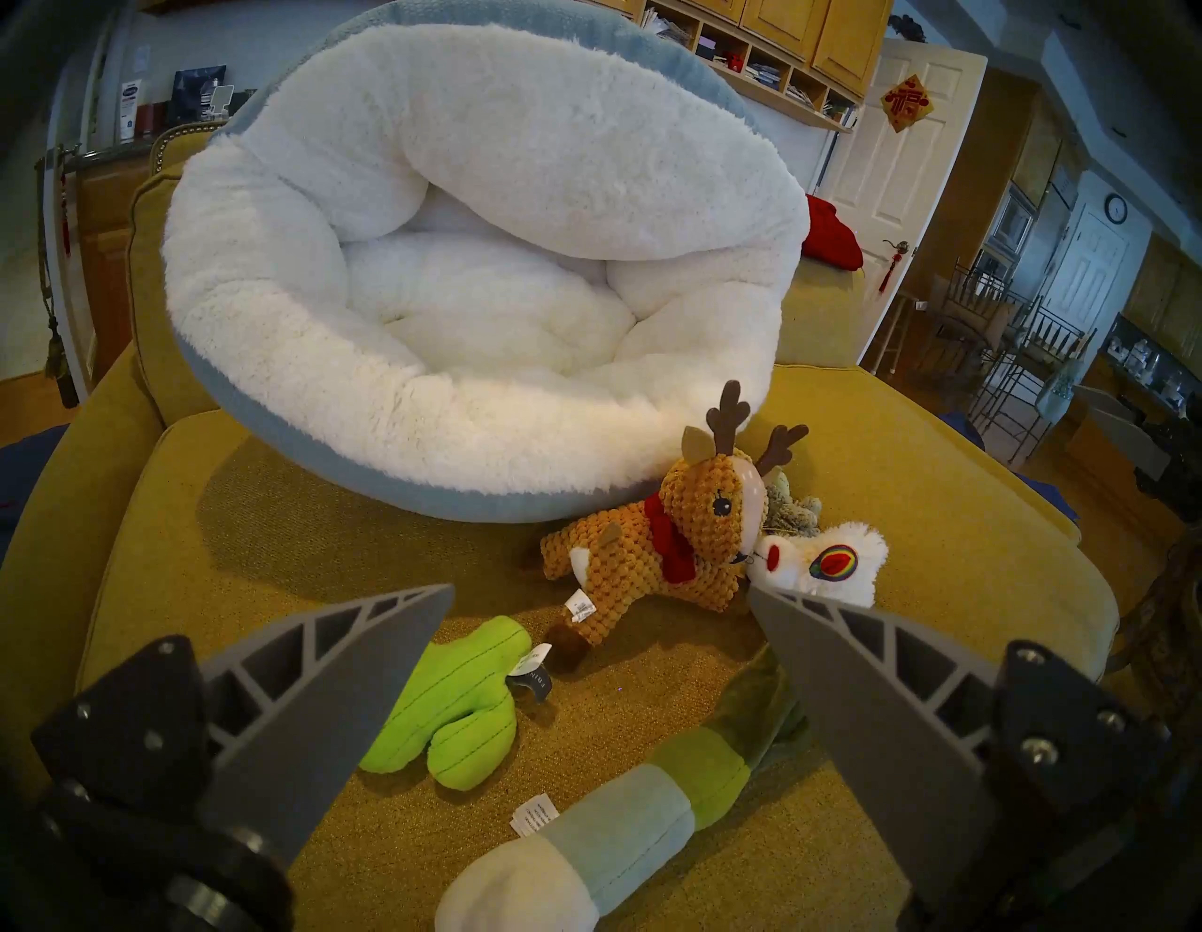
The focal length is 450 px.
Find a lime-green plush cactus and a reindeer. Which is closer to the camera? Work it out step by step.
Lime-green plush cactus: pixel (452, 707), depth ≈ 21.1 cm
Reindeer: pixel (682, 541), depth ≈ 28.4 cm
Depths: 21.1 < 28.4
Answer: lime-green plush cactus
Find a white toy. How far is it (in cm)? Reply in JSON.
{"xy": [836, 564], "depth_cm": 27.3}
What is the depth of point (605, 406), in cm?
31.1
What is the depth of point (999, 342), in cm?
244.3
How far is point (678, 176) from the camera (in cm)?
32.5
